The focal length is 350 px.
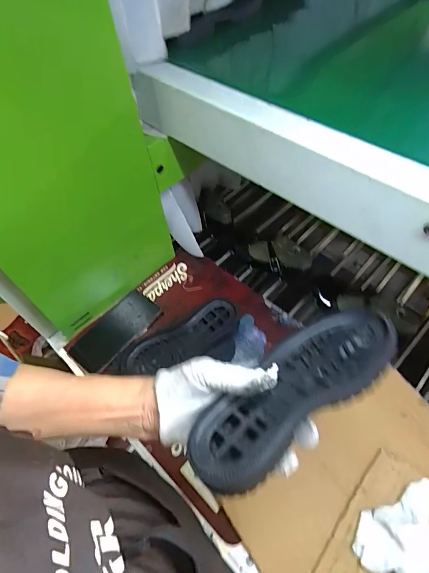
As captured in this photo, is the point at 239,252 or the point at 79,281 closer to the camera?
the point at 79,281

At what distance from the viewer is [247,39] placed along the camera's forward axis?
620 mm

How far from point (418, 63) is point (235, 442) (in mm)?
1223

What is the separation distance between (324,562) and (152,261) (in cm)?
54.3

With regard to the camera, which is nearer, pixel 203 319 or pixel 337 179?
pixel 337 179

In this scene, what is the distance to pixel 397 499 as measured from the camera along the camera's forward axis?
432 millimetres

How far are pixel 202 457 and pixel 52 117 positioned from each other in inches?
20.03

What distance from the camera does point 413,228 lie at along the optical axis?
0.318m

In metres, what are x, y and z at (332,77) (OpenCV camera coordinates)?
(0.329, -0.582, 0.970)

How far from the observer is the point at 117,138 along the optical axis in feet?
1.696

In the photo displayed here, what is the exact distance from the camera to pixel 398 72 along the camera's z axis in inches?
40.59

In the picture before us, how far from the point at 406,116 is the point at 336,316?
115.7 cm

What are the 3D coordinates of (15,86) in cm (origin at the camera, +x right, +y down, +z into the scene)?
(-27.1, -27.2, 47.4)

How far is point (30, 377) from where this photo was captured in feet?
1.040

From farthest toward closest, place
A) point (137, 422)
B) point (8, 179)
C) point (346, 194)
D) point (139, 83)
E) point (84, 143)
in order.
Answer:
point (8, 179) → point (84, 143) → point (139, 83) → point (346, 194) → point (137, 422)

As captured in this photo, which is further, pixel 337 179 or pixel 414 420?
pixel 414 420

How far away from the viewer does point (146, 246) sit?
2.258ft

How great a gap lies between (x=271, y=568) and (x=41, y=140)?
671 mm

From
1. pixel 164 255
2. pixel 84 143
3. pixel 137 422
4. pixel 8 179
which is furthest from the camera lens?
pixel 164 255

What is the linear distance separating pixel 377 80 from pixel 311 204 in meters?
0.900

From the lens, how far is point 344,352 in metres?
0.318

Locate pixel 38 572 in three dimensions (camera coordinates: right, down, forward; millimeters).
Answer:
(-81, 131, 160)

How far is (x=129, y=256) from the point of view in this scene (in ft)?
2.279
